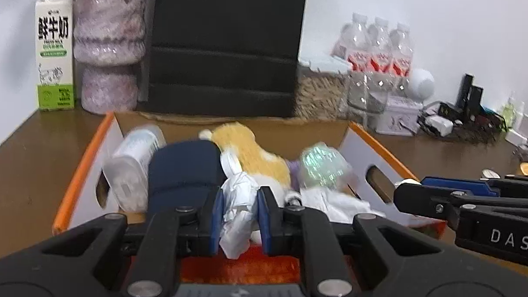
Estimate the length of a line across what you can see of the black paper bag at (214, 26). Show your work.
True size: about 25.1 cm
Endpoints: (152, 20), (301, 36)
Size in the image = sqrt((301 - 152)^2 + (36 - 20)^2) = 150 px
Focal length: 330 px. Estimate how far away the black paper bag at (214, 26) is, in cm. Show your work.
Distance from the camera = focal length * true size / size in the image = 330 * 25.1 / 150 = 55.2 cm
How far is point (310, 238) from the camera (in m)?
0.082
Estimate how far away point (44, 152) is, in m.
0.401
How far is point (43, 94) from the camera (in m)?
0.523
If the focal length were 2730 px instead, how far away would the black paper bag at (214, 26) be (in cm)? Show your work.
Distance from the camera = focal length * true size / size in the image = 2730 * 25.1 / 150 = 456.8 cm
